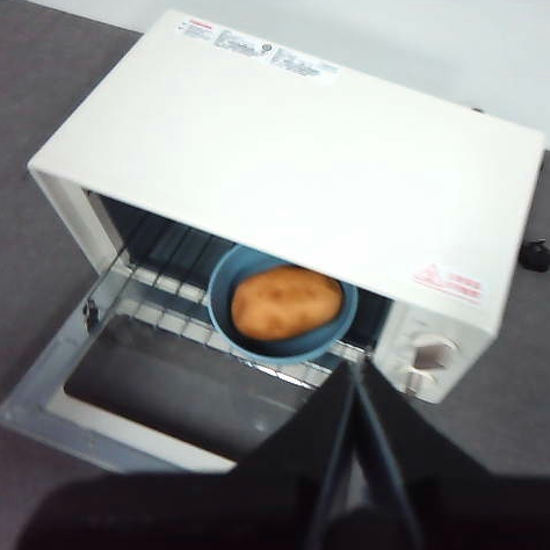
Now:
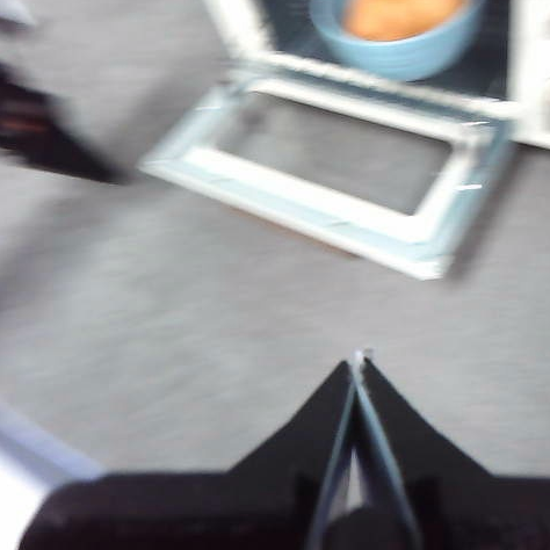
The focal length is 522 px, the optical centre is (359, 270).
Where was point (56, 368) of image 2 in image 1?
out of view
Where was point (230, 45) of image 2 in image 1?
[68, 219]
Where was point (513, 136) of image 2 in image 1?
hidden
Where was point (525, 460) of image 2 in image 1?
out of view
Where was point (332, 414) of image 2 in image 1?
on the gripper
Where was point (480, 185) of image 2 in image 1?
hidden
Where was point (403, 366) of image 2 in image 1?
out of view
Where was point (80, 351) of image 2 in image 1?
out of view
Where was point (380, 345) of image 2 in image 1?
out of view
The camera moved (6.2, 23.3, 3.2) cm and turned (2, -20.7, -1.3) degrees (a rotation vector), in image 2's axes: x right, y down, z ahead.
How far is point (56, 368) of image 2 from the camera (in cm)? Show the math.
Match in image 1: out of view, so can't triangulate
Depth by eye ≈ 43.9 cm
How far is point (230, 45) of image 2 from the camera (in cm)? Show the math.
Match in image 1: (68, 219)
Lens distortion: small
Without the rotation = (68, 219) rotated by (-2, 20.7, 1.3) degrees = (283, 239)
Disparity in y = 239 - 45 = 194 px
Pixels from centre = 239 - 270 = -31 px
Depth = (focal length * move down - pixels from centre * move ahead) / disparity = (522 * 23.3 - (-31) * 3.2) / 194 = (12162.6 - (-99.2)) / 194 = 12261.8 / 194 = 63.2 cm
